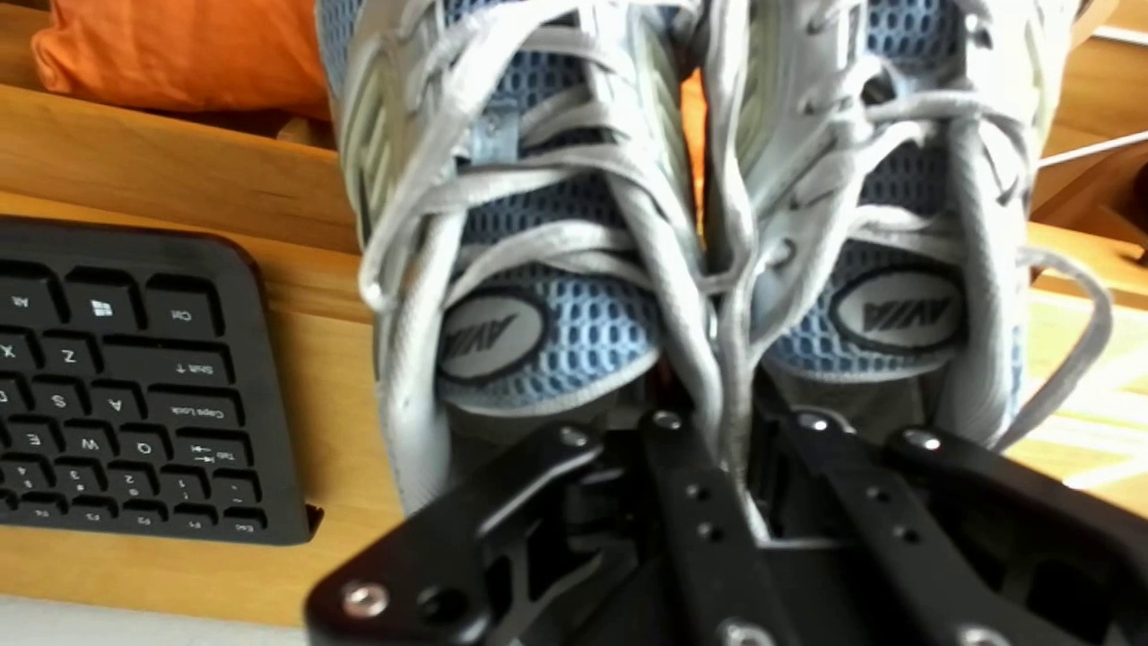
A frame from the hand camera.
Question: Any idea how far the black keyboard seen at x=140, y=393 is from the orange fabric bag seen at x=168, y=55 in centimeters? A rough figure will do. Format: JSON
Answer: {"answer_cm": 21}

